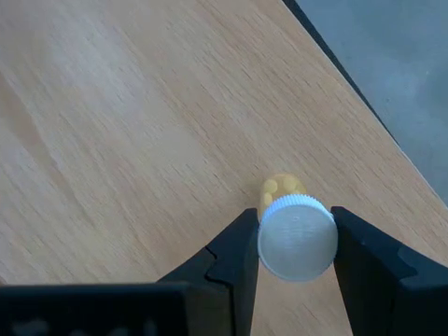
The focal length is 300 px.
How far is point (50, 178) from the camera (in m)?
0.148
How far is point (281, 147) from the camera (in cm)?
16.0
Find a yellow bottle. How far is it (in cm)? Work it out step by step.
Location: (297, 236)
Endpoints: (259, 227), (336, 227)
Size in the image = 336 - 259 = 77 px
Real size ≈ 2.4 cm
Depth = focal length × real size / size in the image = 300 × 2.4 / 77 = 9.4 cm
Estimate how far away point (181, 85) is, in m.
0.155
